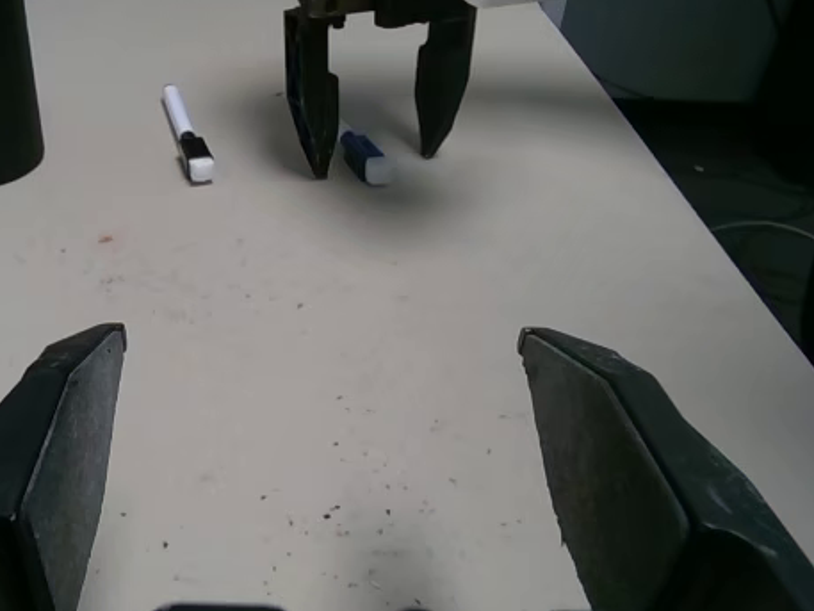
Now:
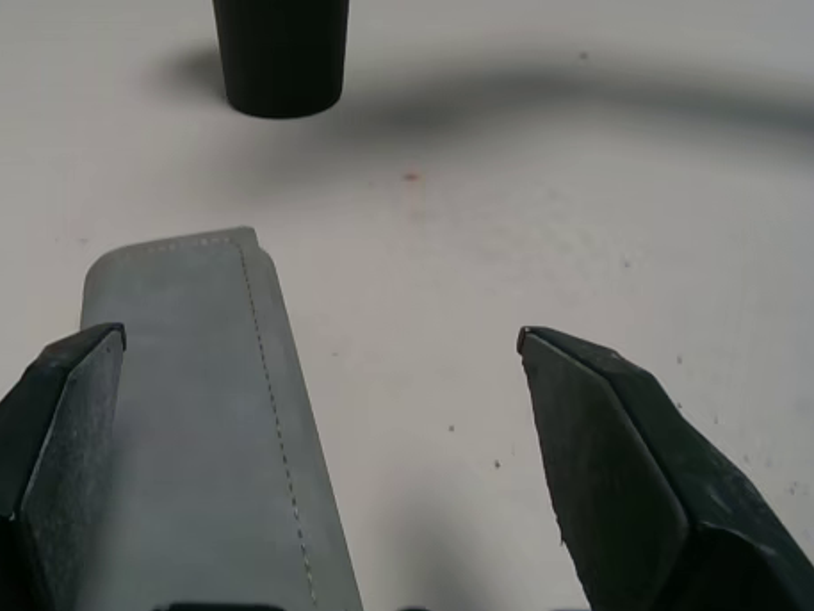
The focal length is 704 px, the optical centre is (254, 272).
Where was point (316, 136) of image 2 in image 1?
[13, 205]
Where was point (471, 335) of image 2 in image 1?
[152, 406]
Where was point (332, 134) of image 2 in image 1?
[30, 201]
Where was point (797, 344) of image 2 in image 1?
[439, 363]
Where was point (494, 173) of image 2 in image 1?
[188, 226]
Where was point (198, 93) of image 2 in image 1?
out of view
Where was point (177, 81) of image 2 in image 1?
out of view
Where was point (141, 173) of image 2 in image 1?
out of view
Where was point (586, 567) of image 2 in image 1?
on the gripper
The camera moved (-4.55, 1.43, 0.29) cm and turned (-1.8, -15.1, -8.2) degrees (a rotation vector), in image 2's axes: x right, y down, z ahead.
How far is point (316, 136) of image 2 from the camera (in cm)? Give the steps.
In image 1: (13, 205)
Lens distortion: small
With the camera's turn undone = (13, 205) rotated by (1.8, 15.1, 8.2) degrees = (219, 167)
Parallax in x = 219 - 316 = -97 px
Pixels from centre = 219 - 254 = -35 px
Depth = (focal length * move right - pixels from centre * move ahead) / parallax = (704 * (-4.55) - (-35) * 0.29) / (-97) = (-3203.2 - (-10.15)) / (-97) = -3193.05 / (-97) = 32.9 cm
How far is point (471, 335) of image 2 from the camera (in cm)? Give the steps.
In image 1: (152, 406)
Lens distortion: small
With the camera's turn undone = (152, 406) rotated by (1.8, 15.1, 8.2) degrees = (322, 380)
Parallax in x = 322 - 471 = -149 px
Pixels from centre = 322 - 254 = 68 px
Depth = (focal length * move right - pixels from centre * move ahead) / parallax = (704 * (-4.55) - 68 * 0.29) / (-149) = (-3203.2 - 19.72) / (-149) = -3222.92 / (-149) = 21.6 cm
